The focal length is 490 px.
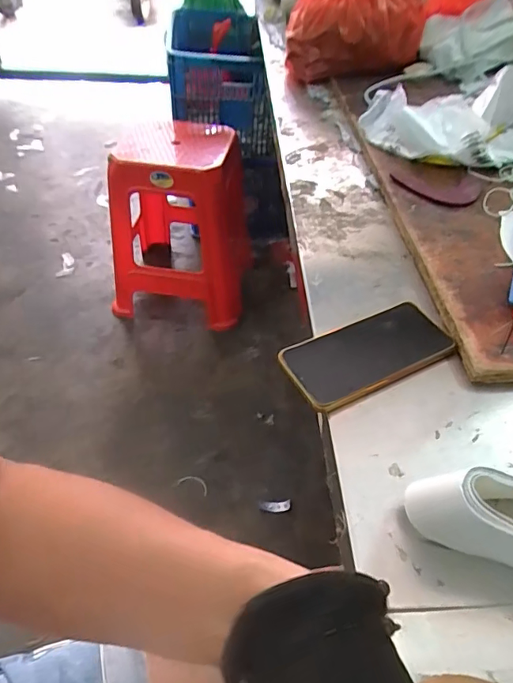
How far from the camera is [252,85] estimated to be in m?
1.462

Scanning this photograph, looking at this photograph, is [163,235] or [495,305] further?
[163,235]

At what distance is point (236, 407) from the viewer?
1299 mm

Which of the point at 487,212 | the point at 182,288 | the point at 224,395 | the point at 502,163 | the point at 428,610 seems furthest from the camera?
the point at 182,288

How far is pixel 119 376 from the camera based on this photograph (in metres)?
1.367

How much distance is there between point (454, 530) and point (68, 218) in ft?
6.525

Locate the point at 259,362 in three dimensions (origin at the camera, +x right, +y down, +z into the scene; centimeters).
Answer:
(1.0, 6.2, 146.6)

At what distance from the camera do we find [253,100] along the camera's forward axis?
1503 mm

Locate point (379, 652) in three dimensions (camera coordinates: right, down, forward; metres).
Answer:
(0.040, 0.100, 0.155)

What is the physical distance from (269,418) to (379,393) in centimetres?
85.7

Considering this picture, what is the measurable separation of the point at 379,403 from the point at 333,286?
0.162 m

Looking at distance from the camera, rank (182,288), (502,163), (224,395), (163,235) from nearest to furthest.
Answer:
(502,163) → (224,395) → (182,288) → (163,235)

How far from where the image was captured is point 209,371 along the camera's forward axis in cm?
137.4

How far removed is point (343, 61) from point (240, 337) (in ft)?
2.537

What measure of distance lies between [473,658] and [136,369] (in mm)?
1230

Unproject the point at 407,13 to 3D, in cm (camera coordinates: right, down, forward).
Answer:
(28.4, -61.8, 91.9)

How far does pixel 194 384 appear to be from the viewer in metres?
1.351

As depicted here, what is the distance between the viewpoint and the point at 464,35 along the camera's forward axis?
0.943 metres

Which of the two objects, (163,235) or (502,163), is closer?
(502,163)

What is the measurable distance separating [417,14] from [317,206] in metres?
0.580

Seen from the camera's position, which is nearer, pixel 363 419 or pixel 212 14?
pixel 363 419

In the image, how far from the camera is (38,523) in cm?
25.4

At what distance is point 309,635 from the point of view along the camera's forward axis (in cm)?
15.7
